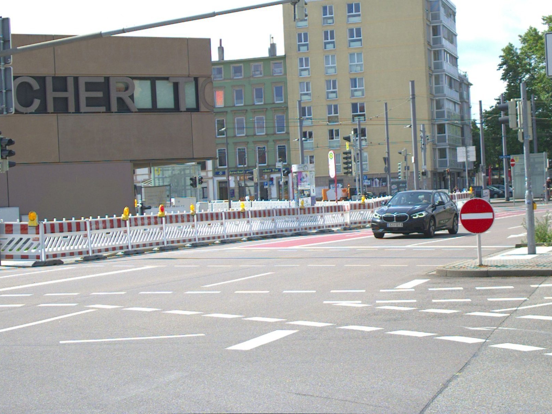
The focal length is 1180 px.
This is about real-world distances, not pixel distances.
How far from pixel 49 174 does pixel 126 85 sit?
452 cm

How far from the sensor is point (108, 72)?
144ft

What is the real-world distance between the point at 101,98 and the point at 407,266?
2421cm

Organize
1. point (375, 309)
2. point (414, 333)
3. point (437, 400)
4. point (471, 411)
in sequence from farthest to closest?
point (375, 309)
point (414, 333)
point (437, 400)
point (471, 411)

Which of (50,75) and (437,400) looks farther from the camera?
(50,75)

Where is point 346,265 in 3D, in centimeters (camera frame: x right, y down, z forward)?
(134, 112, 2267)

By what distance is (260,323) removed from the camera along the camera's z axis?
13.4 m

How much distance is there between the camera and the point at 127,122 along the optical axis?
44305 millimetres

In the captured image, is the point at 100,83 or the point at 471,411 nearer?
the point at 471,411

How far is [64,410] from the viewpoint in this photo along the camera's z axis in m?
8.09

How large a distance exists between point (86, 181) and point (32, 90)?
3840mm

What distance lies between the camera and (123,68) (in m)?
44.2

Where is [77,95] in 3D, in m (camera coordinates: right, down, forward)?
(-7.29, -4.10, 43.37)

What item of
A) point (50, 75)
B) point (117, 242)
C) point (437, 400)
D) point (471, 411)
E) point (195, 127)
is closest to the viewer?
point (471, 411)

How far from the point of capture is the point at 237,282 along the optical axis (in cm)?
1926

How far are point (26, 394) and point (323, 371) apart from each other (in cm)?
244

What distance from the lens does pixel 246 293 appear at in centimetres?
1721

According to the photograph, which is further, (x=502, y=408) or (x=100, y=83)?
(x=100, y=83)

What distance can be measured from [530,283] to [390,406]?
10.0m

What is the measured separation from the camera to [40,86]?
42931 mm

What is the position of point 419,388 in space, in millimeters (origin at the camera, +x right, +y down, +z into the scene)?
(1069, 1345, 8822)

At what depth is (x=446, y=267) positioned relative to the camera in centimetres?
2192

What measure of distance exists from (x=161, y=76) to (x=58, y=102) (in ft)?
14.4
